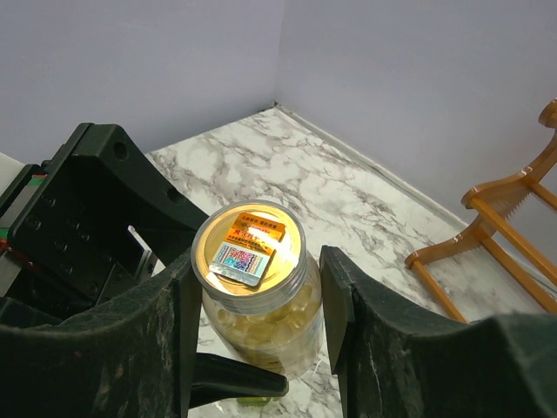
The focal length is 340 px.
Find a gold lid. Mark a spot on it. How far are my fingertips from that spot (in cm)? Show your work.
Where the fingertips would meet: at (264, 252), depth ≈ 14.9 cm
Gold lid: at (211, 234), depth ≈ 12.1 cm
Forward = object depth - fingertip depth = 12.1 - 14.9 = -2.8 cm
Right of the fingertips ≈ -1.7 cm
Down from the fingertips ≈ -1.0 cm
Straight-line distance = sqrt(forward^2 + right^2 + down^2) = sqrt((-2.8)^2 + (-1.7)^2 + (-1.0)^2) = 3.4 cm
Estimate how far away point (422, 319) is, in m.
0.071
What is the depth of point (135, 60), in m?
0.627
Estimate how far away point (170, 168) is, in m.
0.689
